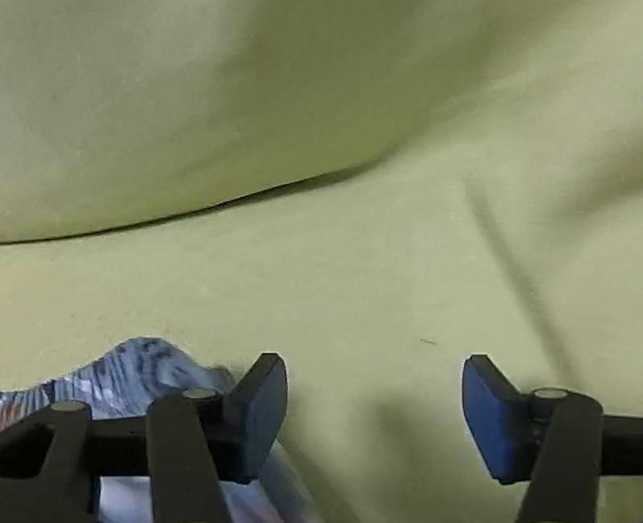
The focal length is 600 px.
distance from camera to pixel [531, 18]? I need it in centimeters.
Approx. 18.1 cm
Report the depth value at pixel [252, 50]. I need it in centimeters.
Approx. 19.4 cm
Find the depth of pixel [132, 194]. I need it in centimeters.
Approx. 24.9 cm
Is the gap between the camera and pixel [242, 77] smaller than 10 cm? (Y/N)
N
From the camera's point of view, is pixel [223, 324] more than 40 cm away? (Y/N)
N
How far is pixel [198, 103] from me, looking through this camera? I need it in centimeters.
Approx. 21.1 cm
